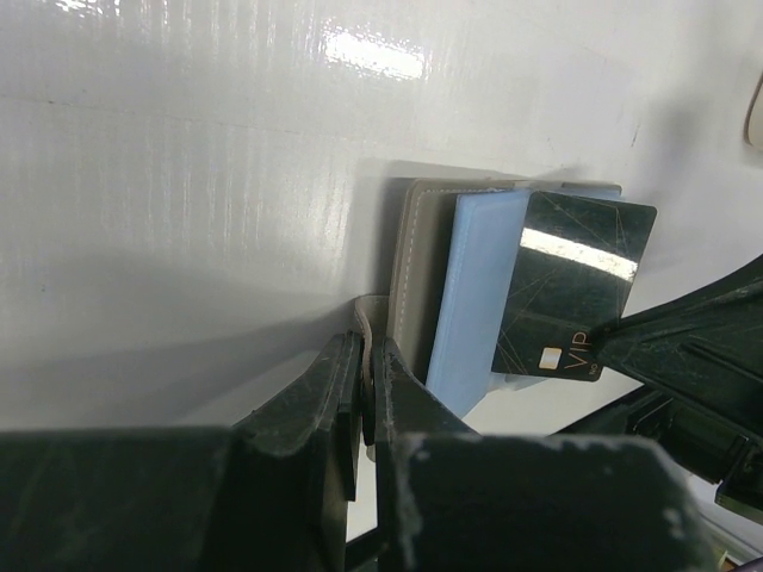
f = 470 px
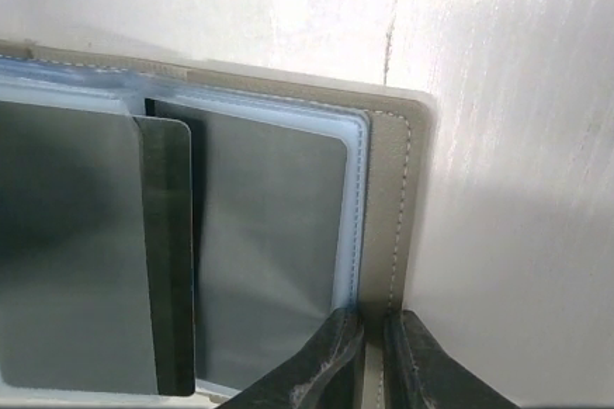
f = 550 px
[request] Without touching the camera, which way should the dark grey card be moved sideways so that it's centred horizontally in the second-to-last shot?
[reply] left
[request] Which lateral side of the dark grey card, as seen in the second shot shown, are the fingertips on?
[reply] right
